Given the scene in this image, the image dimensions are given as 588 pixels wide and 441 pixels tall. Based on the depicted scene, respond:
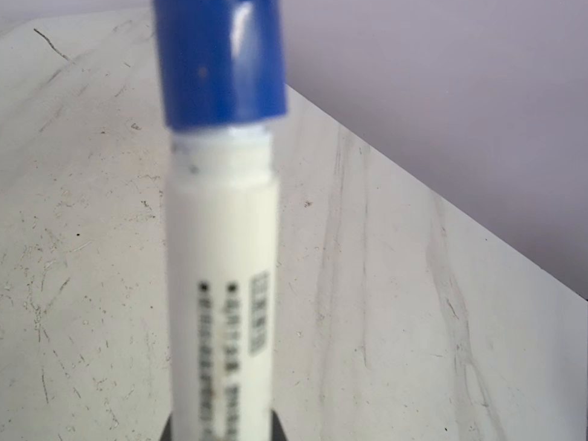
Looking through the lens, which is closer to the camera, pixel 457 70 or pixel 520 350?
pixel 520 350

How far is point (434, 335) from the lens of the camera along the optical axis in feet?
1.312

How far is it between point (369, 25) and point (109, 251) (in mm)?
476

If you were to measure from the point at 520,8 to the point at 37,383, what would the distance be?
596 mm

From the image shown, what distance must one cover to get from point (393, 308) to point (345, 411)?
11.8 cm

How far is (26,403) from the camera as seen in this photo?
21.8cm

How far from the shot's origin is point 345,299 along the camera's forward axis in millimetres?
381

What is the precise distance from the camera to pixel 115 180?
1.157ft

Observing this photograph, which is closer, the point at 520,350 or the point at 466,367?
the point at 466,367

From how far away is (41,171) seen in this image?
0.323 meters

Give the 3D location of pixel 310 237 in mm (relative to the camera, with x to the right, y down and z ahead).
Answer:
(12, 15, 416)

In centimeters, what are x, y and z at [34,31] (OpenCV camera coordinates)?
(-31.7, -21.7, 44.5)

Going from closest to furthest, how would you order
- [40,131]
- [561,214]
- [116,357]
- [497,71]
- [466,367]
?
[116,357] → [40,131] → [466,367] → [497,71] → [561,214]

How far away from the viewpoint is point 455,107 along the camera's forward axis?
0.588 meters

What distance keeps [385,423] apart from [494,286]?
0.239 m

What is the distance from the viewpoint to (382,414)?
32.2 centimetres

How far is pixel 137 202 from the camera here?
0.347m

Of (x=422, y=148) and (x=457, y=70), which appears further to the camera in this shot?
(x=422, y=148)

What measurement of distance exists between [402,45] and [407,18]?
0.033 meters

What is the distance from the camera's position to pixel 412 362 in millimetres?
369

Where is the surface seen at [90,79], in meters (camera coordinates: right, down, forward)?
(-0.234, -0.152, 0.433)

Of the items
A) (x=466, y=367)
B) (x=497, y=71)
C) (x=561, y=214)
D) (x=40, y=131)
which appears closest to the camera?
(x=40, y=131)

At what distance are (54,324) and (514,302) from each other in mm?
455
